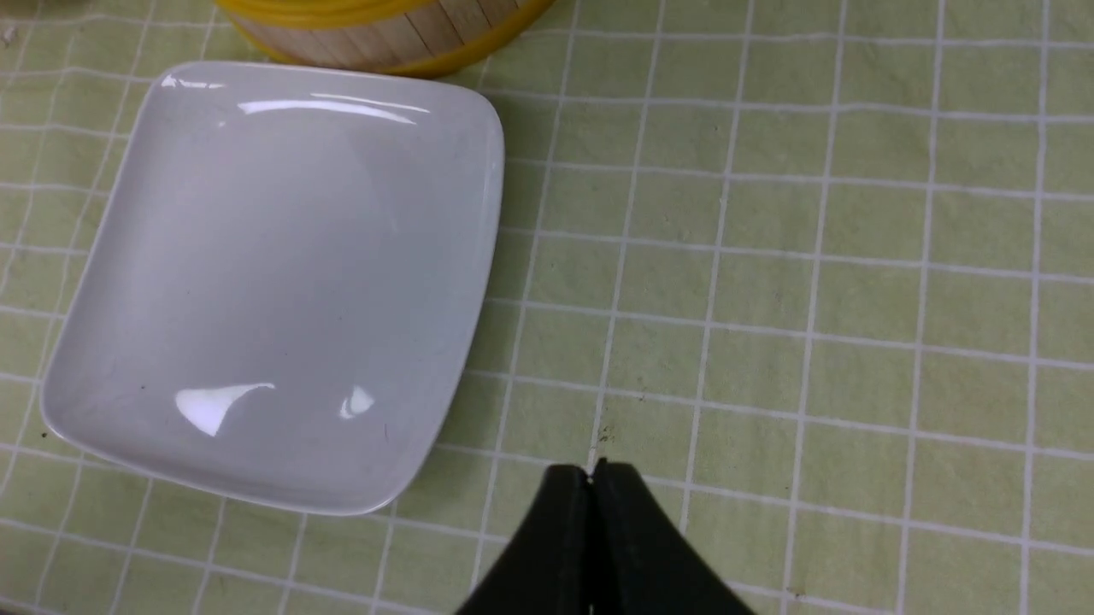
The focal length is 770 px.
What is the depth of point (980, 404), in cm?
34.0
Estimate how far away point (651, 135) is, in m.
0.404
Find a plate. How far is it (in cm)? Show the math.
Location: (274, 274)
Edge pixels: (221, 494), (335, 71)
Size in the image = sqrt((335 - 221)^2 + (494 - 71)^2) = 438 px
Real size ≈ 23.6 cm
Depth = focal length * real size / size in the image = 770 * 23.6 / 438 = 41.5 cm
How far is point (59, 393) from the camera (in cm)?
42.5
